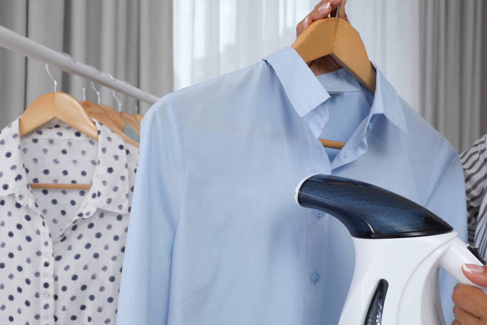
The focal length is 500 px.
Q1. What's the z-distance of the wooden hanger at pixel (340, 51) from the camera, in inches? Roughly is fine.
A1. 26 in

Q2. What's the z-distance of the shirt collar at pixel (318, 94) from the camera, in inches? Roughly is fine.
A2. 23 in

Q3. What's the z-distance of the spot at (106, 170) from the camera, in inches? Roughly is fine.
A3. 31 in

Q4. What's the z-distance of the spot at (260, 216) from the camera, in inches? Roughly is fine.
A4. 23 in

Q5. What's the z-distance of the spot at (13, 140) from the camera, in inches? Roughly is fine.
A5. 29 in

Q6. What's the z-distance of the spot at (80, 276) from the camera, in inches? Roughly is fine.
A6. 30 in

